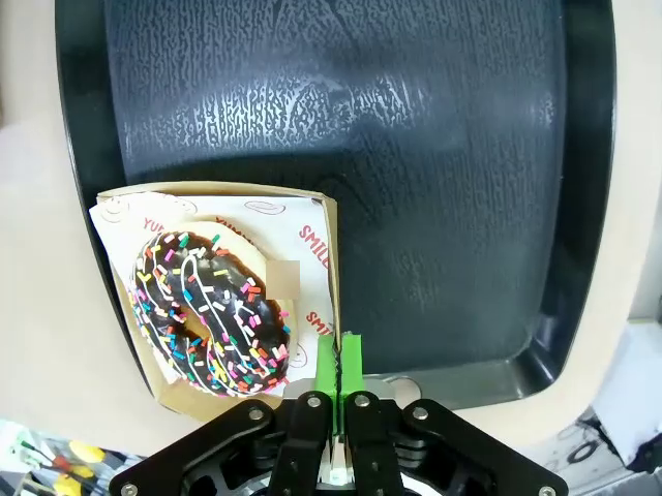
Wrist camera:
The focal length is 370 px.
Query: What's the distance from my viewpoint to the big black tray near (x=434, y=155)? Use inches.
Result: Roughly 7.2 inches.
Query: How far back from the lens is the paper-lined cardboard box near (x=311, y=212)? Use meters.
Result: Roughly 0.143 meters from the viewpoint.
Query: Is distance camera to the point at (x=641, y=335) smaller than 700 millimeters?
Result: no
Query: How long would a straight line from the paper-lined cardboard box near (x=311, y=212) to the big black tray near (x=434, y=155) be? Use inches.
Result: The distance is about 3.2 inches.
